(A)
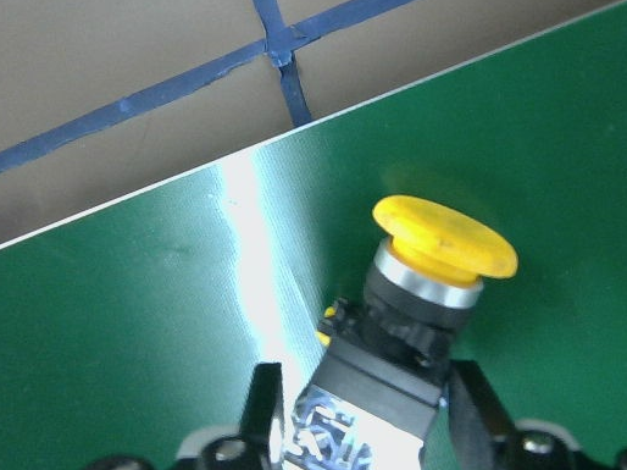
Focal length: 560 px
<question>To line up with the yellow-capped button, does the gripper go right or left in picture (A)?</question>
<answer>right</answer>
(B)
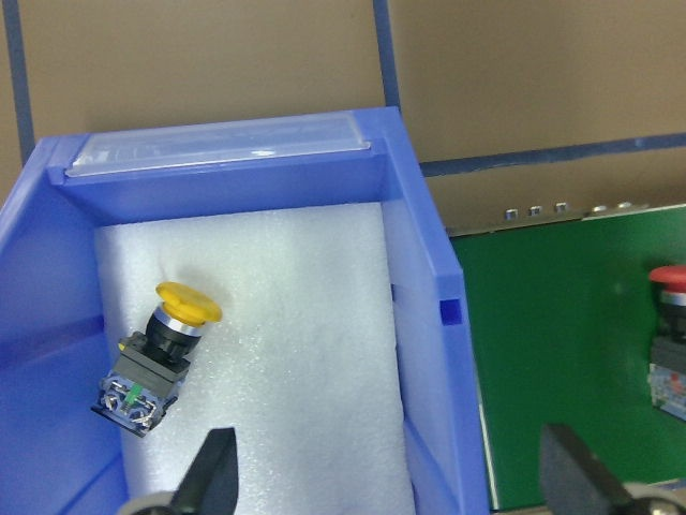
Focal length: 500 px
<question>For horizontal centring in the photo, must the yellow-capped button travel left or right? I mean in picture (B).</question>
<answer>right</answer>
